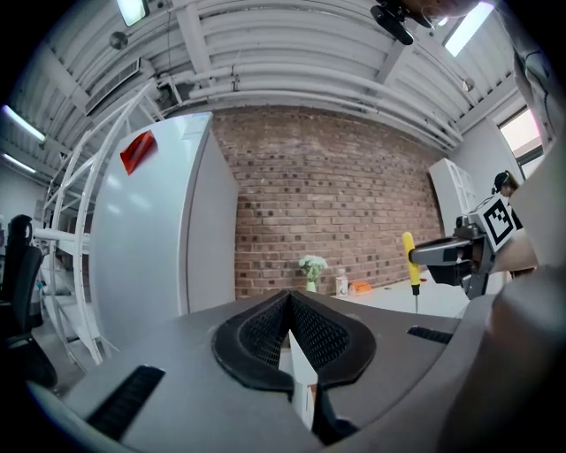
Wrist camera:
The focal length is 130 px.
farthest of the surface at (380, 117) and the screwdriver seen at (409, 256) = The surface at (380, 117)
farthest of the surface at (200, 172) and the surface at (351, 241) = The surface at (351, 241)
farthest of the surface at (177, 228) and the surface at (254, 206) = The surface at (254, 206)
farthest of the surface at (213, 127) and the surface at (343, 261) = The surface at (213, 127)
true distance the screwdriver seen at (409, 256) to the surface at (213, 127) = 1606mm
